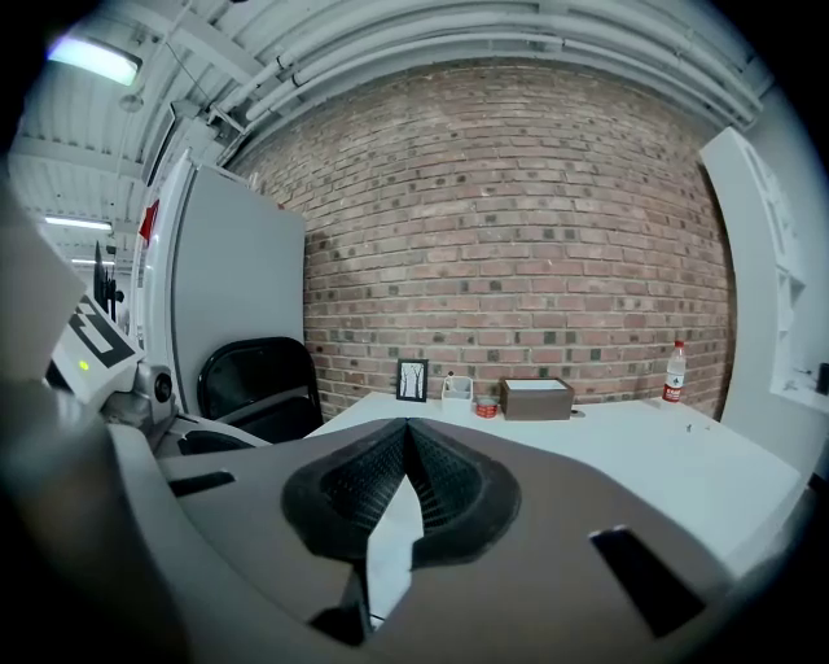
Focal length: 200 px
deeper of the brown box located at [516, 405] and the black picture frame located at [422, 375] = black picture frame
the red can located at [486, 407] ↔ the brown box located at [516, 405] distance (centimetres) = 8.6
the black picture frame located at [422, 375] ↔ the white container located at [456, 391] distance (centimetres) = 12.9
